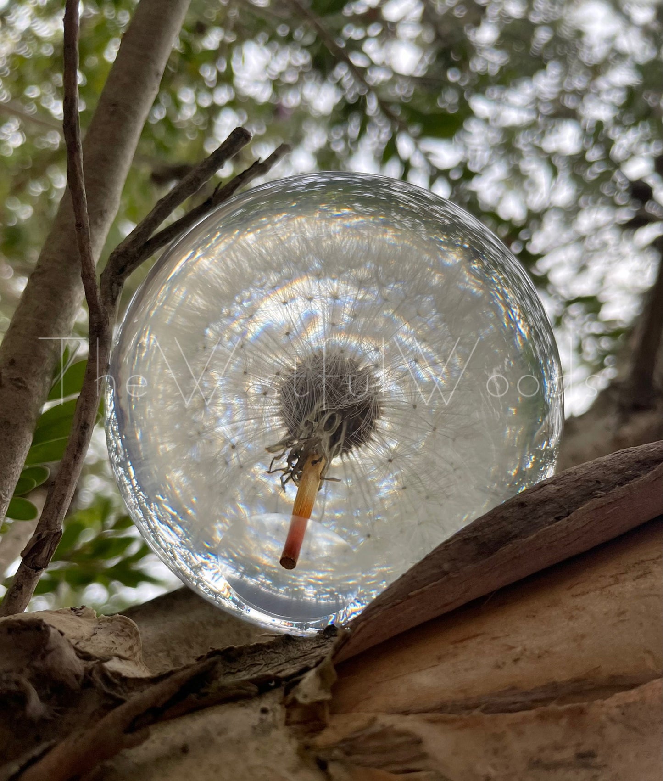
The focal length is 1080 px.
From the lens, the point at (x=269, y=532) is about 17.9 centimeters away.
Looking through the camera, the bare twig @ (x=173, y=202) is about 18.4 centimeters away.
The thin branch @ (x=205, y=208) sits 19.1 centimeters from the camera.
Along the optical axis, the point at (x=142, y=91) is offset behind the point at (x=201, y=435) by 4.3 centimeters.
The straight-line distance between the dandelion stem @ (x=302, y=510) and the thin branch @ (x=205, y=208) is 5.7 centimeters.
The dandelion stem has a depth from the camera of 17.3 centimeters.
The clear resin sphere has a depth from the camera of 17.6 centimeters.
